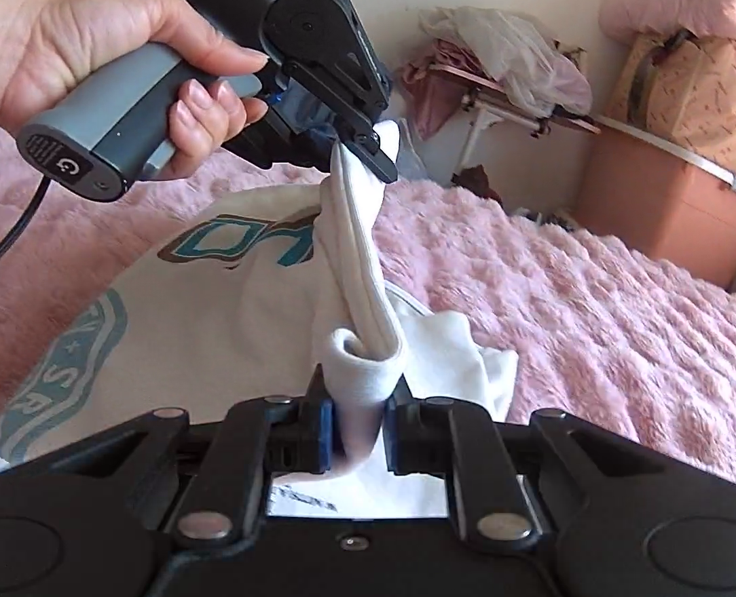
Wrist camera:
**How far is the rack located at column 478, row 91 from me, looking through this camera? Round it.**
144 centimeters

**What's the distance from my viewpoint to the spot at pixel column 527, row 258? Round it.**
69 centimeters

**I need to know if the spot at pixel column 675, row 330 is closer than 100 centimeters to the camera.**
yep

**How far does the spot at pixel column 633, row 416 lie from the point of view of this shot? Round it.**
42 centimeters

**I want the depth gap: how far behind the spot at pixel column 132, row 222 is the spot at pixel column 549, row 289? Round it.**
20 centimeters

